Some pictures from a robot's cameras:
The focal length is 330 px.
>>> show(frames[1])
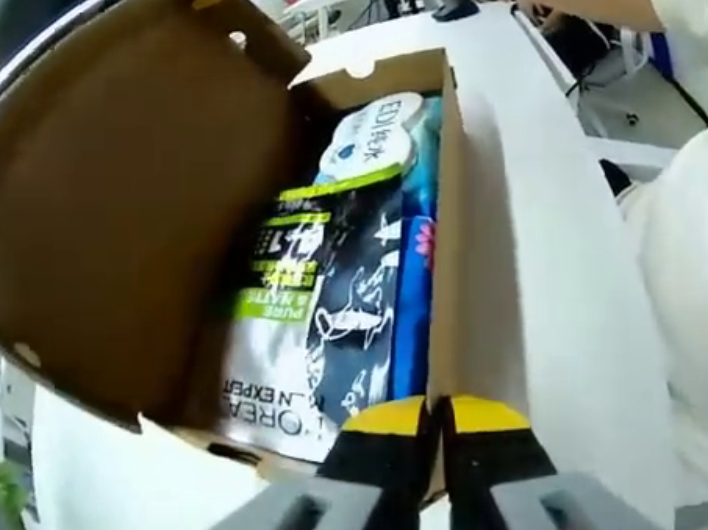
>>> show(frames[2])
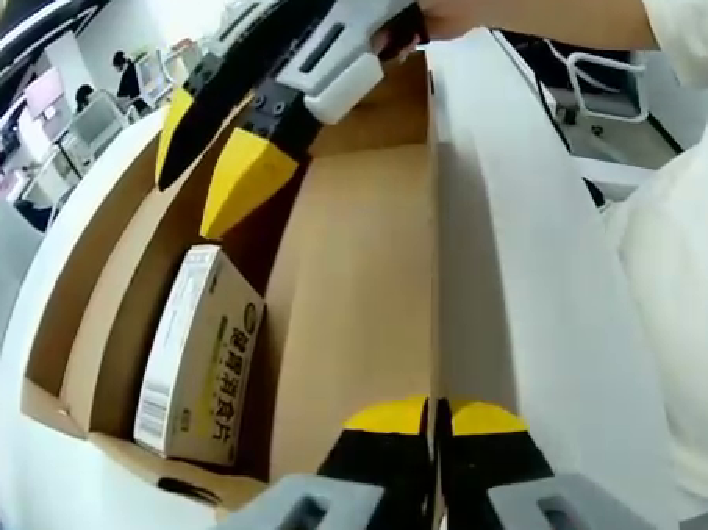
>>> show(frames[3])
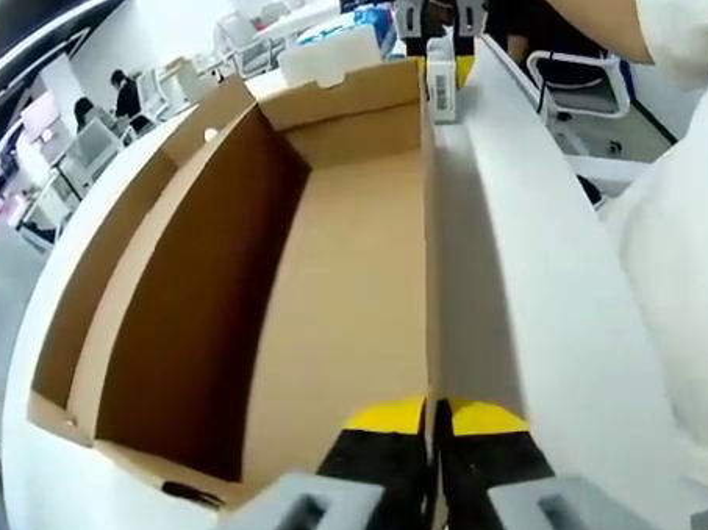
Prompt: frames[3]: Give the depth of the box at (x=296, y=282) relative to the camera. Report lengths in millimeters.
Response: approx. 237 millimeters

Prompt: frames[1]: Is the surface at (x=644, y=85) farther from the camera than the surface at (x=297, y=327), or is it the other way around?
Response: the surface at (x=644, y=85)

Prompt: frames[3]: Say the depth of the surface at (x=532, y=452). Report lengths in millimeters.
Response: approx. 61 millimeters

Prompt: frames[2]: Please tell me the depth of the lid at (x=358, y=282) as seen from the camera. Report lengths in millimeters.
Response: approx. 213 millimeters

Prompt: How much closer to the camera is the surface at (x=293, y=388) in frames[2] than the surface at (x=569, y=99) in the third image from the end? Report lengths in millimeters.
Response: 132 millimeters

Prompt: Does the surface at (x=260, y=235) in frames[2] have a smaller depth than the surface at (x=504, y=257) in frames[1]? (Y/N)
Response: N

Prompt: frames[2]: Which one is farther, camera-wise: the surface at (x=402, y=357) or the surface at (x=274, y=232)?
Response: the surface at (x=274, y=232)

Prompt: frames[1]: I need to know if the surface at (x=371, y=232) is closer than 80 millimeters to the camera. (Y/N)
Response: N

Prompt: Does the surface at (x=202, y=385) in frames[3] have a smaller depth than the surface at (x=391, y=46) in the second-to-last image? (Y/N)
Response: N

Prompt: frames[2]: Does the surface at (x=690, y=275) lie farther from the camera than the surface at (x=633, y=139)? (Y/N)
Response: N

